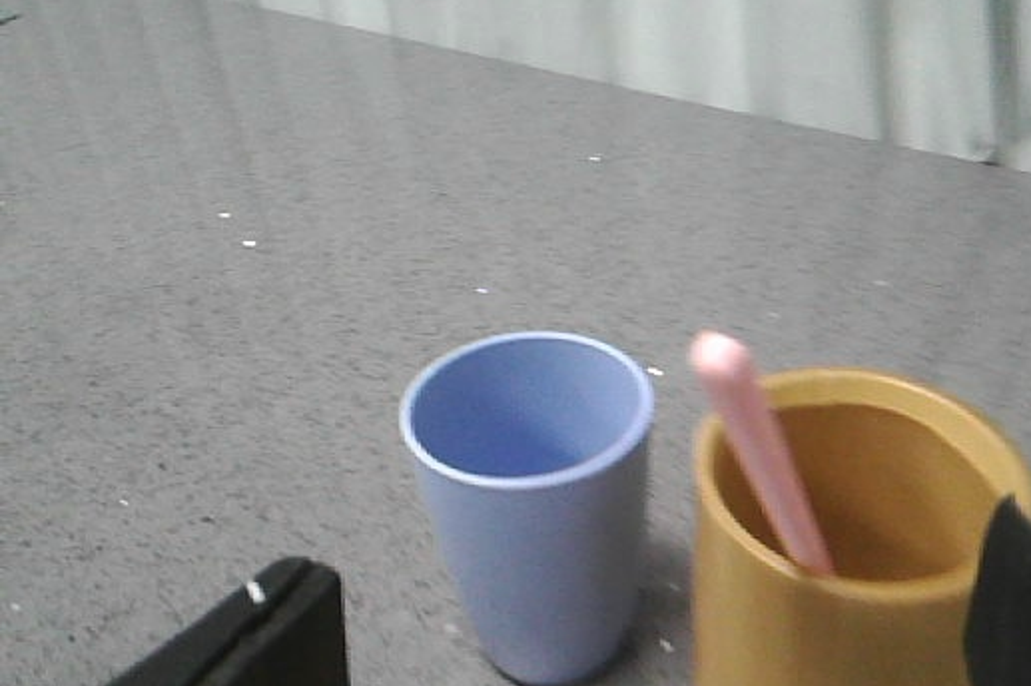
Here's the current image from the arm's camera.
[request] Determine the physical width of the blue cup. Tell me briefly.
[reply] Around 70 mm, I'd say.
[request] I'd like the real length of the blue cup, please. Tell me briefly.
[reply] Around 119 mm, longest side.
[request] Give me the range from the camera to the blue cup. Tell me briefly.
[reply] The blue cup sits about 348 mm away.
